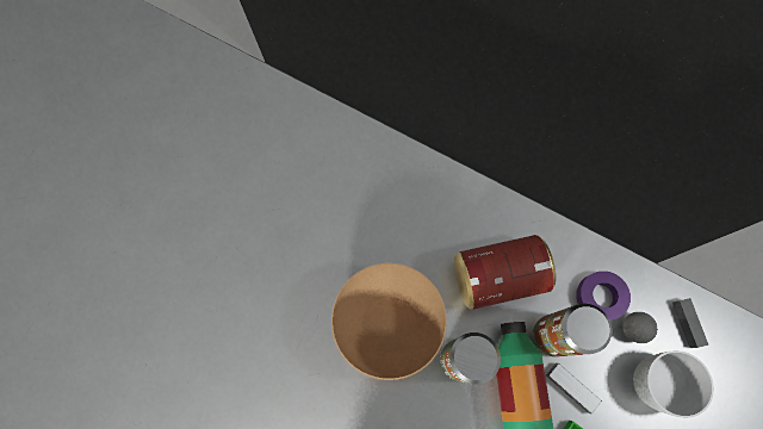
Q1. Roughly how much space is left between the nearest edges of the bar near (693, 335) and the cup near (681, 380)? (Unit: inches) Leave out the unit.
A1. 1.0

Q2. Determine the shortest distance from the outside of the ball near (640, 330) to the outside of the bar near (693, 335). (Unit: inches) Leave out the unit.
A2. 1.6

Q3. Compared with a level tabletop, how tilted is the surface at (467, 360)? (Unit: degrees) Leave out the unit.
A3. 0

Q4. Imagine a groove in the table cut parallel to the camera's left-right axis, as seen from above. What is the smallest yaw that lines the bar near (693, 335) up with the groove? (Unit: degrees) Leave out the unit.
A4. 77

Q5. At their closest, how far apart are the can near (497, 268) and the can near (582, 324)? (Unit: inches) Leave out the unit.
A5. 1.0

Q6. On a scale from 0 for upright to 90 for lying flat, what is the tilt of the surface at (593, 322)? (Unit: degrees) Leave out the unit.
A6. 90

